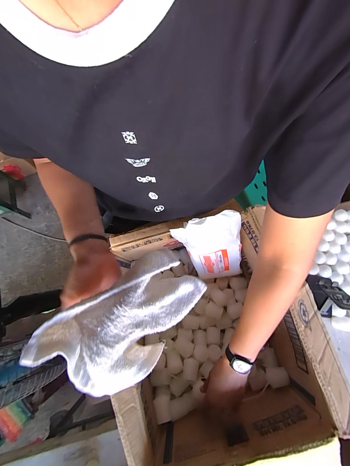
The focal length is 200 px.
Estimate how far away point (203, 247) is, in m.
0.50
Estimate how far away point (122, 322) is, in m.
0.28
